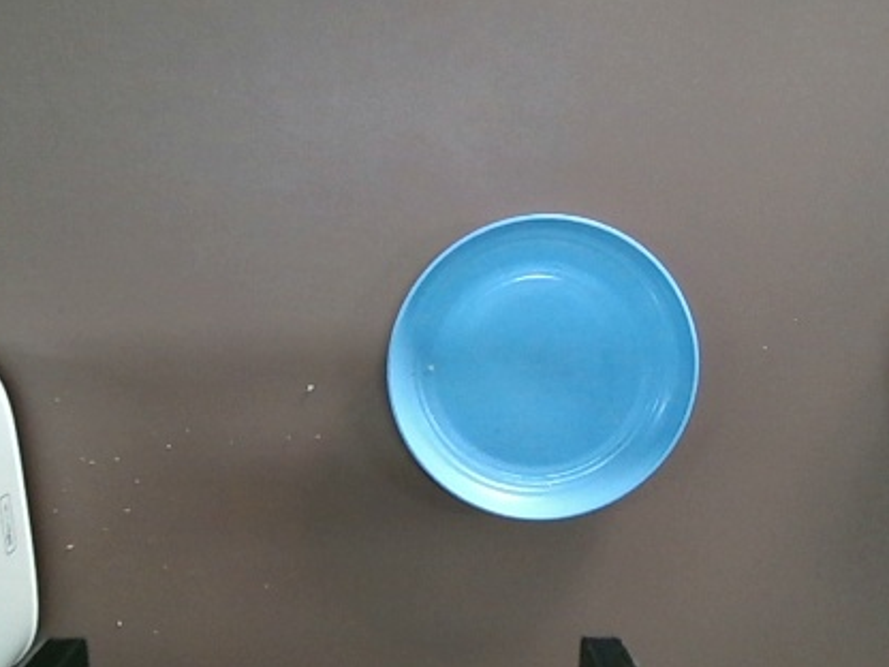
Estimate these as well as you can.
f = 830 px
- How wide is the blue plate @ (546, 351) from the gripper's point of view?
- It's about 19.6 cm across.
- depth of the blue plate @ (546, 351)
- Estimated at 54.0 cm.
